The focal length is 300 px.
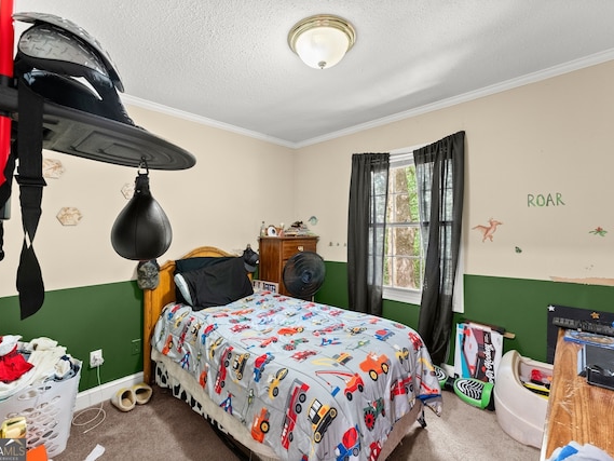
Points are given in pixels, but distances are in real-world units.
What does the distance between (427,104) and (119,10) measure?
2542mm

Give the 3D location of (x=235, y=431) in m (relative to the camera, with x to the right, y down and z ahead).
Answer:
(-0.42, 1.18, 1.74)

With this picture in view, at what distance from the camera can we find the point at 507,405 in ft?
6.76

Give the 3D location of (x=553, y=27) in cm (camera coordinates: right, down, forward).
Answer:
(148, -122, 180)

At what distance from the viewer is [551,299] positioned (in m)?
2.30

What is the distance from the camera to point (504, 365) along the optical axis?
2.22 metres

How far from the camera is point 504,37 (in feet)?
6.19

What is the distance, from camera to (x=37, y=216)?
534 millimetres

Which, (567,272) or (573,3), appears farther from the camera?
(567,272)

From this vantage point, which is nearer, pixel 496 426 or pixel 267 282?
pixel 496 426

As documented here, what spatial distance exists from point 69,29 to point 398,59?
211 cm

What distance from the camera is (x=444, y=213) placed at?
2.76 meters

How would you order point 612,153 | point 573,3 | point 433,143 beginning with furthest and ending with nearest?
point 433,143 > point 612,153 > point 573,3

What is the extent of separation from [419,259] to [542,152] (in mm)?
1359

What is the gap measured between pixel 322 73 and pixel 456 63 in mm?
991

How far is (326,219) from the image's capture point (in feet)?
12.4

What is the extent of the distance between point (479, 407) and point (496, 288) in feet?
3.14

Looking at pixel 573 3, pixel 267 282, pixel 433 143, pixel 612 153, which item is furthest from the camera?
pixel 267 282

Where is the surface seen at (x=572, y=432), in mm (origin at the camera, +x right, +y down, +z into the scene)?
(787, 599, 888)

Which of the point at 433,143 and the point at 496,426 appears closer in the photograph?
the point at 496,426

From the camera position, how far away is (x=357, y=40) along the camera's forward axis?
1.89 metres

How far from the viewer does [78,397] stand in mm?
2306

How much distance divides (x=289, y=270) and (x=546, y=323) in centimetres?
211
